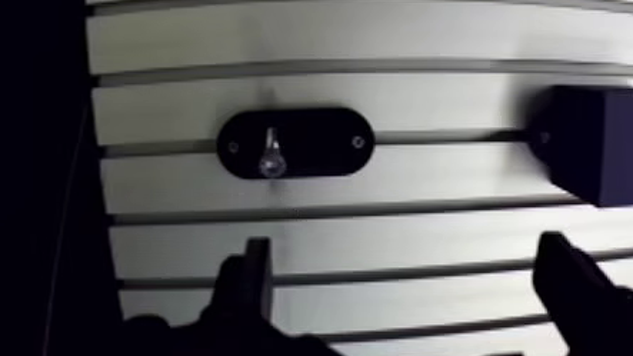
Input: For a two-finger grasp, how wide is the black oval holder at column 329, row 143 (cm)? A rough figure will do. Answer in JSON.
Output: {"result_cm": 5}
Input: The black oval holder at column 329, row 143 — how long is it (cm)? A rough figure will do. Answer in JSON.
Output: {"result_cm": 11}
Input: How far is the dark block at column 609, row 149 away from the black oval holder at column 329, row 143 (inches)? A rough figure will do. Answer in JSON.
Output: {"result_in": 7}
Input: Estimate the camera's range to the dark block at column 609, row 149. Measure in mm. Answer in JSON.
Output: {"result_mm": 308}
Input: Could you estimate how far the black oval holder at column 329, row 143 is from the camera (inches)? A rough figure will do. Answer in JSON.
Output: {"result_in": 14}
